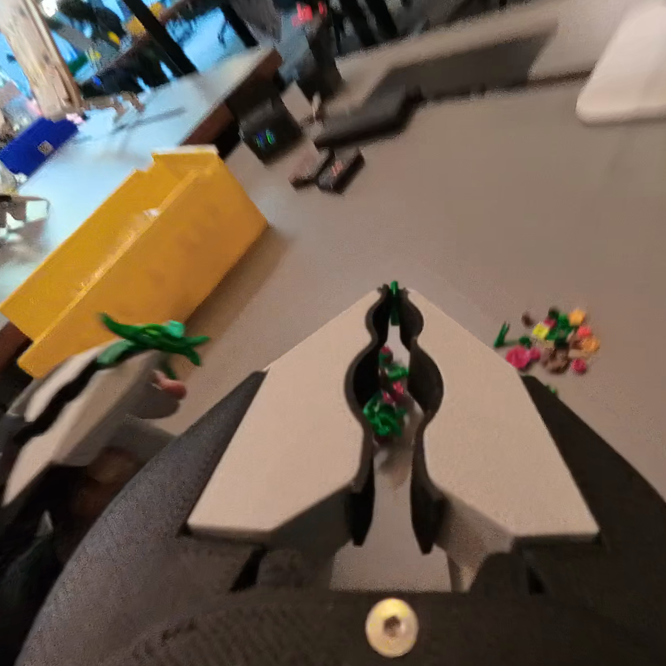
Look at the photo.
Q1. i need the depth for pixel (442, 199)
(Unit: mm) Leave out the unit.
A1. 382

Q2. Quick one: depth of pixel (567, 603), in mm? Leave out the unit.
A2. 52

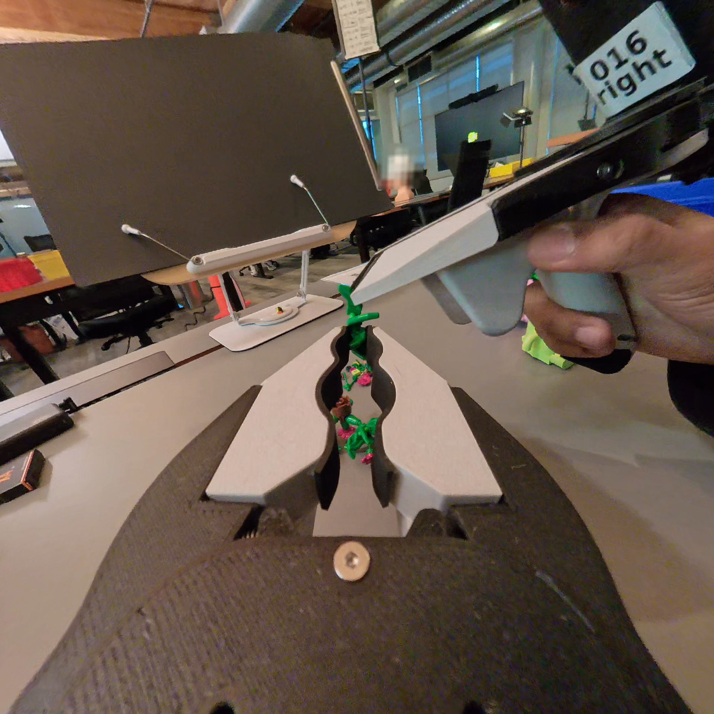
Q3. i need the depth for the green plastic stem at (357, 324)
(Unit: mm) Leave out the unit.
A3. 140

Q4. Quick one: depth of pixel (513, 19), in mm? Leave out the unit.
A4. 4745

